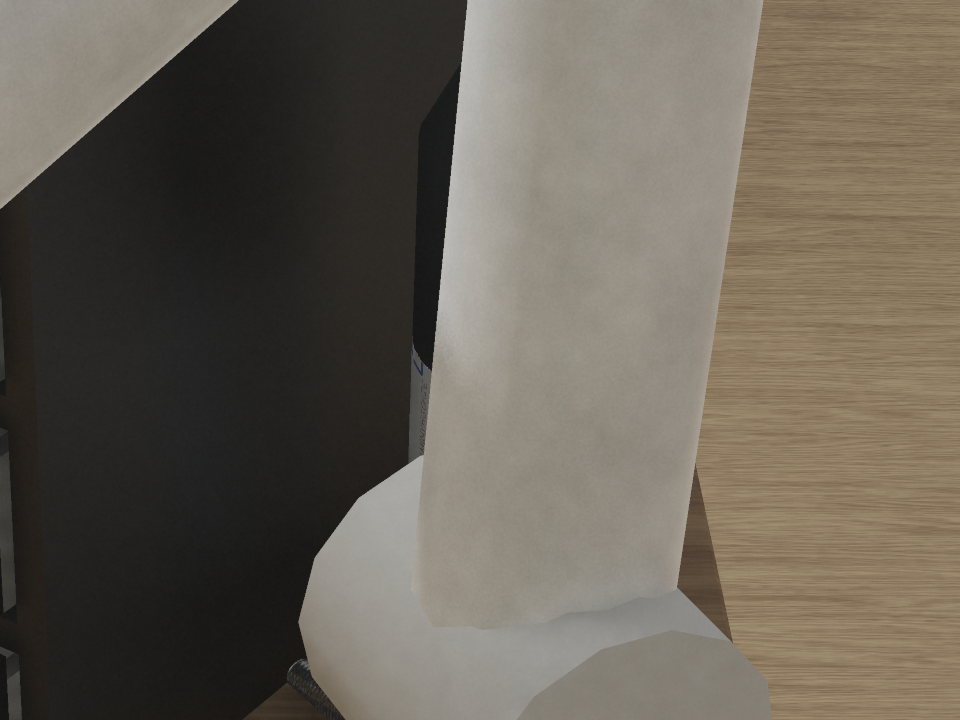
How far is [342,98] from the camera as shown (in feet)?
3.31

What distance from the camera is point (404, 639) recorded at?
0.80 m

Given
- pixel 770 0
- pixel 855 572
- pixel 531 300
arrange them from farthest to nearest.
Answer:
pixel 770 0 → pixel 855 572 → pixel 531 300

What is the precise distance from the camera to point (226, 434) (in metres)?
1.01

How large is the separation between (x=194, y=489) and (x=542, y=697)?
0.27 meters

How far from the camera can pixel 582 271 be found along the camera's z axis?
2.389 feet

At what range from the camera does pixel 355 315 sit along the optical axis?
1063mm

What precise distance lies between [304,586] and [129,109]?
0.25 meters

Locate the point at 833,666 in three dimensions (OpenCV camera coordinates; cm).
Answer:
(28.4, 24.6, 236.4)

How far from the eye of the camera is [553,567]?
0.77 m

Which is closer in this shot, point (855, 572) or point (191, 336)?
point (191, 336)

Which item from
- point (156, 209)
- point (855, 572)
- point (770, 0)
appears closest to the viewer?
point (156, 209)

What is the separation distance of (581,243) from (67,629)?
0.31 meters

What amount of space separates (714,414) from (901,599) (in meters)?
0.32

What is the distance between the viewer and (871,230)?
9.938 ft

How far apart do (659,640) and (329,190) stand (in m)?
0.30

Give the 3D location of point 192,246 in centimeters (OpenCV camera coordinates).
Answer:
(-9.4, -3.7, 95.8)

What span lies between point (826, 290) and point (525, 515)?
2.18 metres

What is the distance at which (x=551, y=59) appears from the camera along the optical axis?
0.70 m

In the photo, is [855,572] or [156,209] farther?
[855,572]

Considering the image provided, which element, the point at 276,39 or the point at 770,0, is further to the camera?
the point at 770,0

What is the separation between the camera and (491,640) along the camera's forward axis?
0.78 m

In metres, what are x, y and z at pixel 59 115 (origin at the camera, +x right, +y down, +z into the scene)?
(-0.089, -0.051, 0.620)
